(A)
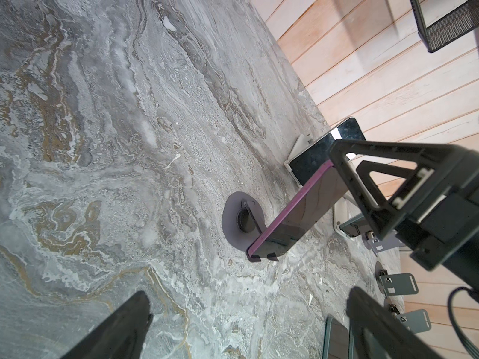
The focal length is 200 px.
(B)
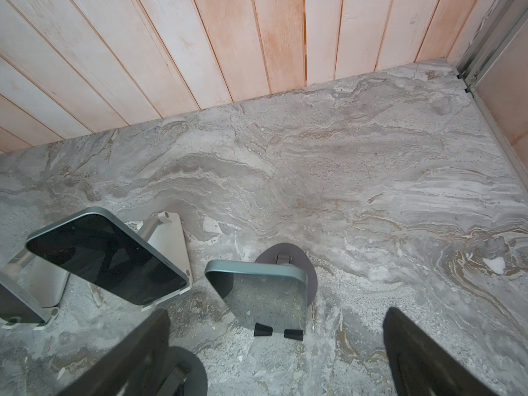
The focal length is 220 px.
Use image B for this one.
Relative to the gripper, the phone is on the left.
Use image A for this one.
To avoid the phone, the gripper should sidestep left.
